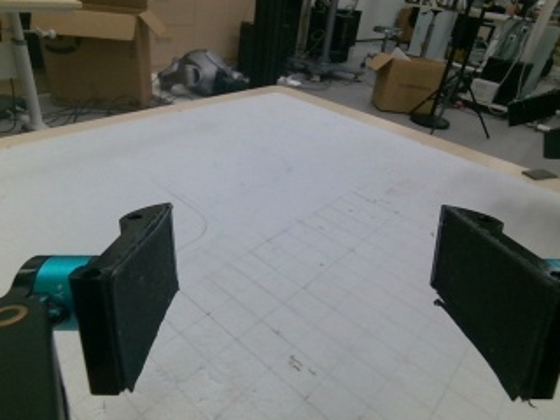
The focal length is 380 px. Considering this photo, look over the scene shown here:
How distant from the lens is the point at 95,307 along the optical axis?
6.5 cm

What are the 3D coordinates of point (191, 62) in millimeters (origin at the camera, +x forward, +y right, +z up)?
(2432, -573, 956)

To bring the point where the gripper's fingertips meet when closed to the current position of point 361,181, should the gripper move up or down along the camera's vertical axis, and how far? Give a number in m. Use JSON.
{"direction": "up", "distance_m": 0.037}

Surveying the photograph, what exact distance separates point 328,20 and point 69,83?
96.33 inches

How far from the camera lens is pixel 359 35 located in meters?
4.294

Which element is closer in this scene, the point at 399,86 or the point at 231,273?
the point at 231,273

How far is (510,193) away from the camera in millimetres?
410

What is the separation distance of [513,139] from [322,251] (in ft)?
9.415

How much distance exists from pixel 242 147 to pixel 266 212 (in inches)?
5.06

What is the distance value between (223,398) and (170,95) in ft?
8.296

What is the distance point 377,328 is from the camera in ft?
0.741

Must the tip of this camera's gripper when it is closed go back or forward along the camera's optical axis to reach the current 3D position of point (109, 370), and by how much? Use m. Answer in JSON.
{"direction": "back", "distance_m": 0.046}

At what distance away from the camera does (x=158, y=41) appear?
104.07 inches

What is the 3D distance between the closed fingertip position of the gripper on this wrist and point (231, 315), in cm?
12.2

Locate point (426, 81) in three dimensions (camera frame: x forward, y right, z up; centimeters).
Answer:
(267.4, 101.6, 89.8)

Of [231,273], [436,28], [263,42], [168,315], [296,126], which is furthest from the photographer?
[436,28]

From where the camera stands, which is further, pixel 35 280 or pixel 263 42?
pixel 263 42

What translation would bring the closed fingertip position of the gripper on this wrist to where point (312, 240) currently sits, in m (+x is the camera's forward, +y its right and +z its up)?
(0.177, 0.018, -0.016)

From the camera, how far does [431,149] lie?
0.491 meters

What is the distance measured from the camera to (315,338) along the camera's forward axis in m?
0.213

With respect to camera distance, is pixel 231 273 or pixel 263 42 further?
pixel 263 42

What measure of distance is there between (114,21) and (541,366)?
2267 mm

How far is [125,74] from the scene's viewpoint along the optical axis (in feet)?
6.937

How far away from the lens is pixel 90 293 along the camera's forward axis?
0.065 m

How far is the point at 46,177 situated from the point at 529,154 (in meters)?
2.744

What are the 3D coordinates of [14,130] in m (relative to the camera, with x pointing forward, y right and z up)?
(1.790, -1.288, 0.387)

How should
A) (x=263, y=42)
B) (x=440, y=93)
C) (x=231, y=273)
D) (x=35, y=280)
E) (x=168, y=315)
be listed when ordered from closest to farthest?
(x=35, y=280) → (x=168, y=315) → (x=231, y=273) → (x=263, y=42) → (x=440, y=93)
